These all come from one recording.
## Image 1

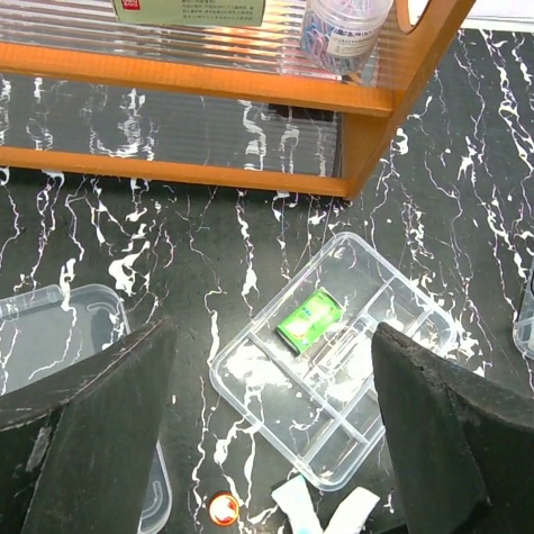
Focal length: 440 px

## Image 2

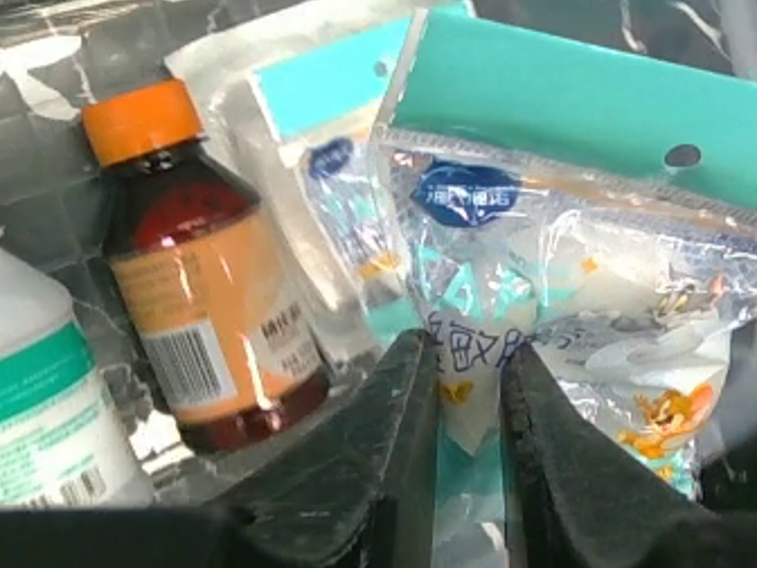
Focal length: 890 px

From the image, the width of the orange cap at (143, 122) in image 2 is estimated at 1.6 centimetres.
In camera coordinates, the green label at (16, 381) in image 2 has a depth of 20.7 centimetres.
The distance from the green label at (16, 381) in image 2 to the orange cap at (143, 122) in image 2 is 7.0 centimetres.
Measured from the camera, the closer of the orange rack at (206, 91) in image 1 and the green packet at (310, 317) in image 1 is the orange rack.
